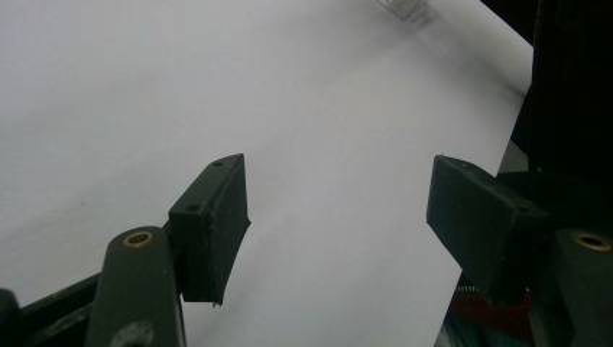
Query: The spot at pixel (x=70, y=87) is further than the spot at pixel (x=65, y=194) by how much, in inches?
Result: 0.9 in
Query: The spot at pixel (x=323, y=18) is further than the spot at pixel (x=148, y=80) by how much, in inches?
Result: 4.2 in
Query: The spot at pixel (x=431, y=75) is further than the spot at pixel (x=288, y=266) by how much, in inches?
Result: 6.1 in
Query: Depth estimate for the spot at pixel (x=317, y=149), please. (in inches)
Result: 8.5 in
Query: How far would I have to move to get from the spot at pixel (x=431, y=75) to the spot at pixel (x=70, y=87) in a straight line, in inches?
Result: 12.1 in
